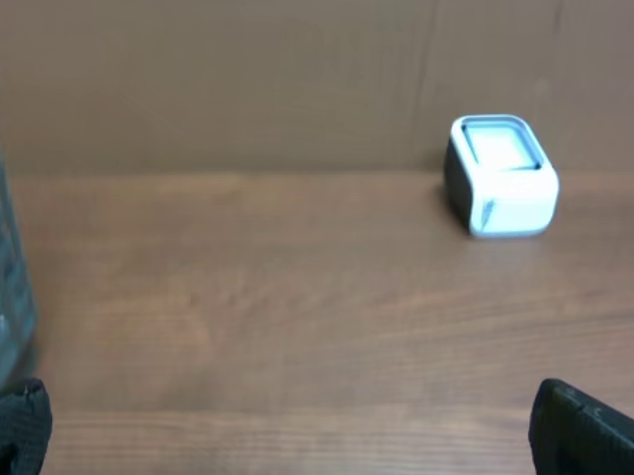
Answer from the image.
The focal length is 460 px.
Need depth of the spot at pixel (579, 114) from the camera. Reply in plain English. I'd estimate 0.61 metres.
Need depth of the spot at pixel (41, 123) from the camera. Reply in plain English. I'd estimate 0.59 metres.
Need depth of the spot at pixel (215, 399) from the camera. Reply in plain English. I'd estimate 0.32 metres.
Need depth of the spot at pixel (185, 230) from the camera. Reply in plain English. I'd estimate 0.50 metres.
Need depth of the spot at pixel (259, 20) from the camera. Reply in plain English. I'd estimate 0.54 metres.
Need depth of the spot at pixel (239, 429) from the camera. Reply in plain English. I'd estimate 0.30 metres.
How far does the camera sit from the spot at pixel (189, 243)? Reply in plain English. Roughly 0.48 metres.
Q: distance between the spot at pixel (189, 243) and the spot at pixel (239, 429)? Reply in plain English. Close to 0.23 metres.
